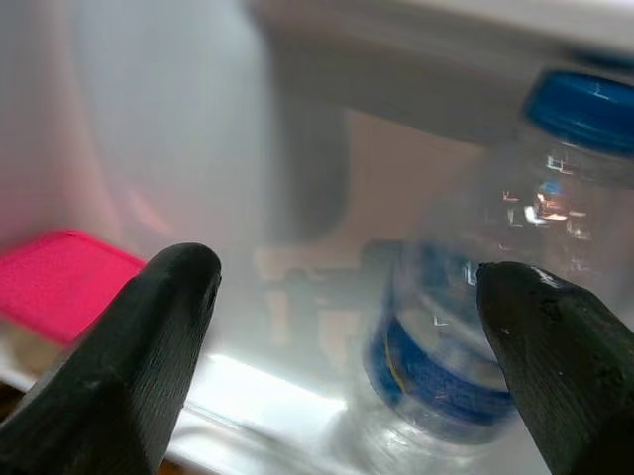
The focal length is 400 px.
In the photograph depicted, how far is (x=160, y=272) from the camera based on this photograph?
7.7 centimetres

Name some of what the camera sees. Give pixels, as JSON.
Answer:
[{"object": "water bottle", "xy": [467, 296]}]

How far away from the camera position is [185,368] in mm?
80

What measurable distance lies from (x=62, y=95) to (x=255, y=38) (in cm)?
10.9

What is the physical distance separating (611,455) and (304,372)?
18.5cm

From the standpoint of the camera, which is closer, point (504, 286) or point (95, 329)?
point (95, 329)

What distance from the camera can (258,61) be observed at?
0.586ft

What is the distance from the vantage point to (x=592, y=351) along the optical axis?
0.063 meters

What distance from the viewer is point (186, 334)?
0.078 metres

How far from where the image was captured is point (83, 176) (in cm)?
22.8

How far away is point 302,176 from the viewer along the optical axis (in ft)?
0.642

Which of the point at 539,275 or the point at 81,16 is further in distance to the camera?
the point at 81,16

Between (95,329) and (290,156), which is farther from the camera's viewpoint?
(290,156)

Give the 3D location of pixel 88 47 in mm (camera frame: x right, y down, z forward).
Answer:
(-110, -90, 193)

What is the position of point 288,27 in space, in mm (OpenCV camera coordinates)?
(-12, -87, 169)

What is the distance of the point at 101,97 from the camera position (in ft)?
0.673
